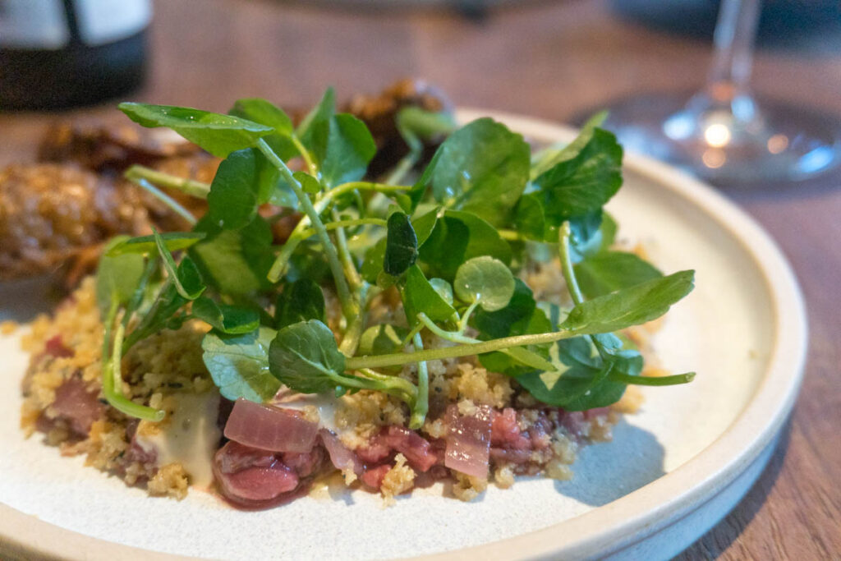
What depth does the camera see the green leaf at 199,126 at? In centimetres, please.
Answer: 21.8 cm
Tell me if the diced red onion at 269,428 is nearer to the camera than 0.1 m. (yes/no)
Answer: no
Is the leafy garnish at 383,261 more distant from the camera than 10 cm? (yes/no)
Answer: yes
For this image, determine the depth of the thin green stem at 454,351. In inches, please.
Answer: 8.8 in
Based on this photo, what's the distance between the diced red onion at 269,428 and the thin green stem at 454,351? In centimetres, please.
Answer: 4.2 cm
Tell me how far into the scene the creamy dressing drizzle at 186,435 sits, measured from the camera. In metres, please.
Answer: 0.232 m
